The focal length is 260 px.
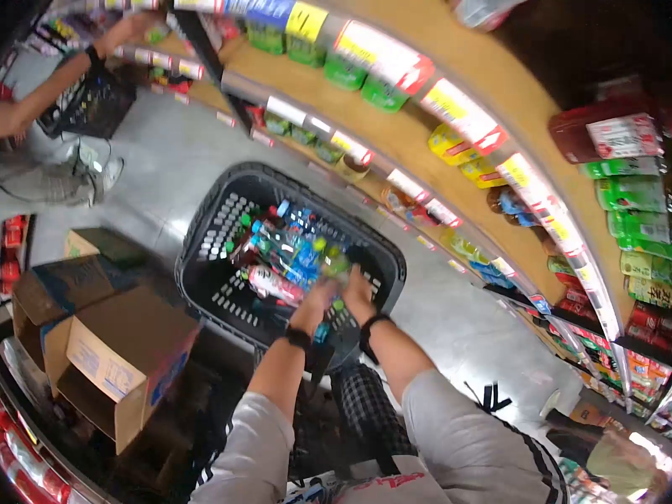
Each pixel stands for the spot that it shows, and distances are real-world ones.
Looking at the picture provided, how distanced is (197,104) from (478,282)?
141.5cm

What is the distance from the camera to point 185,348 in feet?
2.196

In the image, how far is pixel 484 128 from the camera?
22.3 cm

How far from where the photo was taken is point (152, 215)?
906mm

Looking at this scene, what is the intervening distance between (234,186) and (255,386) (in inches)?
17.22

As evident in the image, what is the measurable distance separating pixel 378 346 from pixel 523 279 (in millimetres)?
506

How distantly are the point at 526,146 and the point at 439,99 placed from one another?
0.118 meters

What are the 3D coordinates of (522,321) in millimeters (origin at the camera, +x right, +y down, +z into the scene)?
(950, 344, 1028)

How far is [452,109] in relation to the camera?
0.734 feet

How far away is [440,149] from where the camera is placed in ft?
1.588

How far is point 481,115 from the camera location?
8.36 inches

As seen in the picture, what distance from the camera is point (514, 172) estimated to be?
0.806ft

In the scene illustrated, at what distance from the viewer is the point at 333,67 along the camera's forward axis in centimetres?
41.2

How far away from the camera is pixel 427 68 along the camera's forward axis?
0.657ft

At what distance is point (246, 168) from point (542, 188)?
0.556m

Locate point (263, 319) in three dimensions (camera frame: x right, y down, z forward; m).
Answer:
(-0.205, 0.186, 0.687)

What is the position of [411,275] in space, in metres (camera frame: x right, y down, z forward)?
(0.317, 0.095, 1.051)

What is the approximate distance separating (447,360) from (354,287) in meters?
0.933
